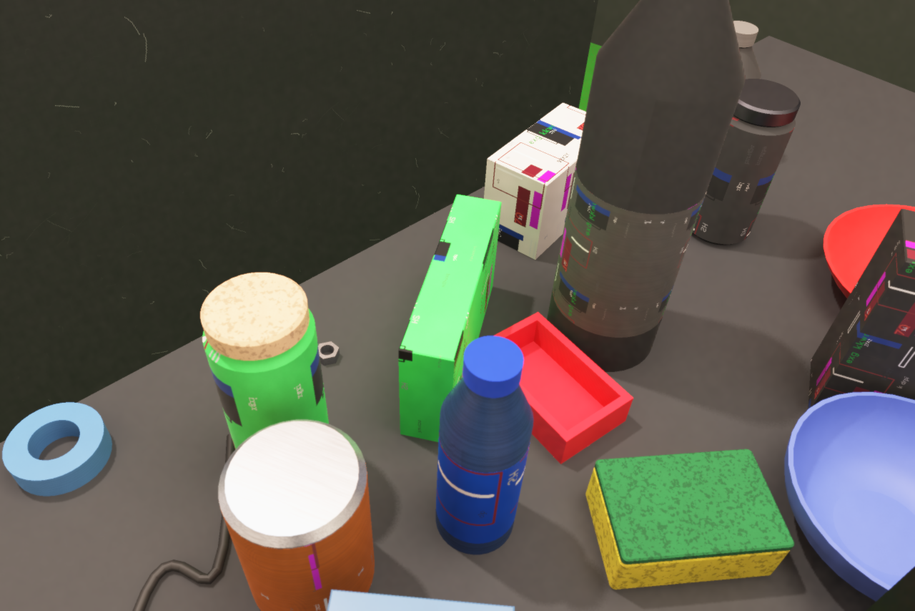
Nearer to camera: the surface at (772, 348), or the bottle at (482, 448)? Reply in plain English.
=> Out of the surface at (772, 348) and the bottle at (482, 448), closest to the camera is the bottle at (482, 448).
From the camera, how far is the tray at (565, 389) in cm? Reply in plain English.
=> The tray at (565, 389) has a depth from the camera of 54.5 centimeters.
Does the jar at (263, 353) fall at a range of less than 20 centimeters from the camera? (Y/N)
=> N
